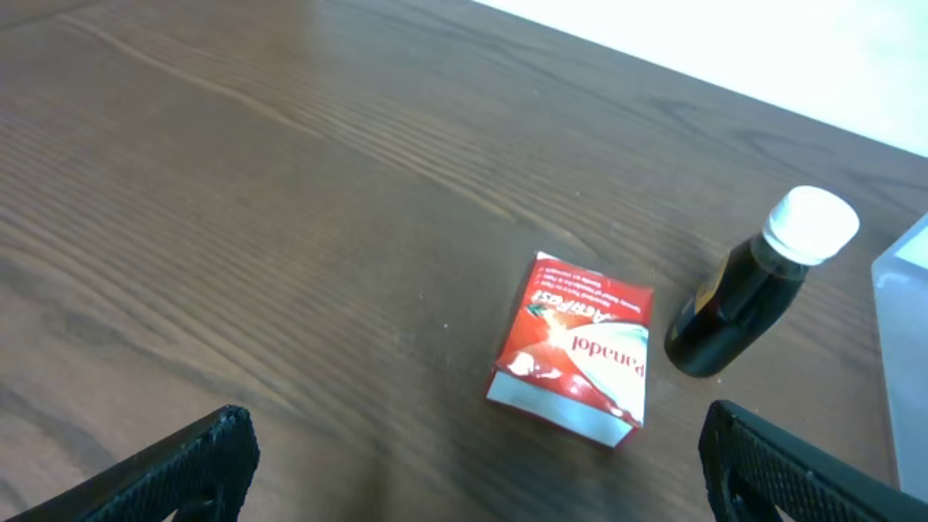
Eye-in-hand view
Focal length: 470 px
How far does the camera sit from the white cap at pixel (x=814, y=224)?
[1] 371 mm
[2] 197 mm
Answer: 2
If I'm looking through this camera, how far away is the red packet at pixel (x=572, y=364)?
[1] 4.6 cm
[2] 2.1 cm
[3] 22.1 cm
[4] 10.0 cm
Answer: 3
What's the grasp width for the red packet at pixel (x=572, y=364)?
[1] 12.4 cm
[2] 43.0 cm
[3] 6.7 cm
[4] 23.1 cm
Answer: 3
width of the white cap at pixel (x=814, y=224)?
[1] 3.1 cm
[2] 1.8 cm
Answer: 1
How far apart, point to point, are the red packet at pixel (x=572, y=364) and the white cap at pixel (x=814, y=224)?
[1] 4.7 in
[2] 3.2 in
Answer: 1
